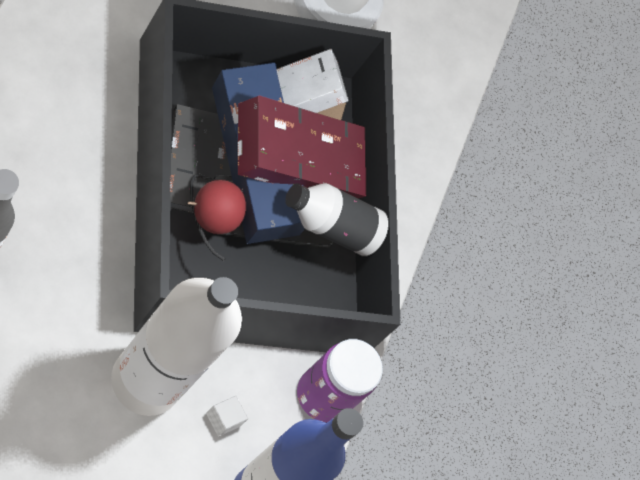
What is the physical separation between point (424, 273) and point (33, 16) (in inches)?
41.50

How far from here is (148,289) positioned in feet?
7.79

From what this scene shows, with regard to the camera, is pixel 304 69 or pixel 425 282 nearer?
pixel 304 69

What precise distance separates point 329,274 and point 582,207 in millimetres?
1100

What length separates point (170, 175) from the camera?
2.38 metres

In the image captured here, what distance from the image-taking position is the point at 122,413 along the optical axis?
7.795 ft

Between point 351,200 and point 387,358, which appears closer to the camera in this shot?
point 351,200

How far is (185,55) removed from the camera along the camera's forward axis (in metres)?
2.59

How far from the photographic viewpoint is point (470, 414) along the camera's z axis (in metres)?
3.30

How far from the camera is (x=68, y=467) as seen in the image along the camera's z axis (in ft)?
7.64

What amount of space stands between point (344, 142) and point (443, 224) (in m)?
0.96

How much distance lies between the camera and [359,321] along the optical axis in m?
2.40

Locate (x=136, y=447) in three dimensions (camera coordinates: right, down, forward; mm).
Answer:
(-217, 245, 2366)

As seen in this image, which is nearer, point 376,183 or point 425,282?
point 376,183

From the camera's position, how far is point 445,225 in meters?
3.42

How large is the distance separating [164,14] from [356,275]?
41.0cm

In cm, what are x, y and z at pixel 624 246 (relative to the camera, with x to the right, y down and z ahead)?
(53.8, 1.1, 353.7)

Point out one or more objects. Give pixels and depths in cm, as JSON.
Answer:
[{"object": "bottle", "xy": [177, 345], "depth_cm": 218.7}, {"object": "block", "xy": [227, 416], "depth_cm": 238.5}]
